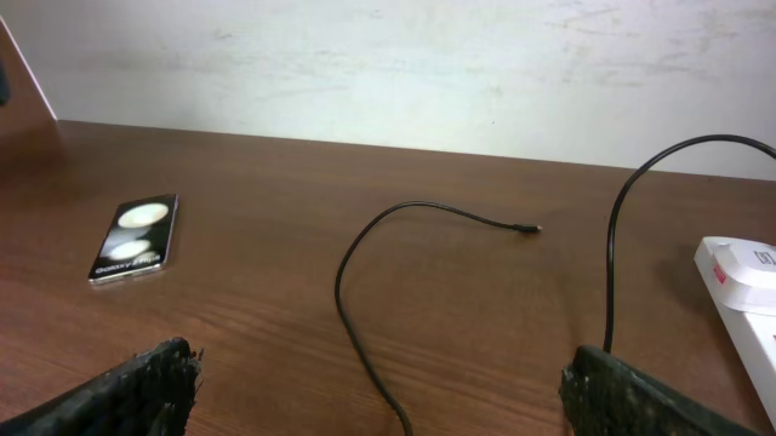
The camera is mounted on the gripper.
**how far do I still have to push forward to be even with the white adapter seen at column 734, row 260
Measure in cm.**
Around 17.5 cm forward.

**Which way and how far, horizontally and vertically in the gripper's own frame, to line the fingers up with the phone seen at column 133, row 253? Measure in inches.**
In the tool frame, pointing the fingers straight at the phone seen at column 133, row 253 calls for a shift of 10.5 in left and 5.3 in down.

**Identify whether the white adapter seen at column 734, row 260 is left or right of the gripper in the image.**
The answer is right.

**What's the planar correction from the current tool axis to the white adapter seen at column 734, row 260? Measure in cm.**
It's 25.3 cm right and 7.6 cm down in the gripper's frame.

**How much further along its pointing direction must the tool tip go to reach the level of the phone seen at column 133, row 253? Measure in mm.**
About 287 mm along the axis.

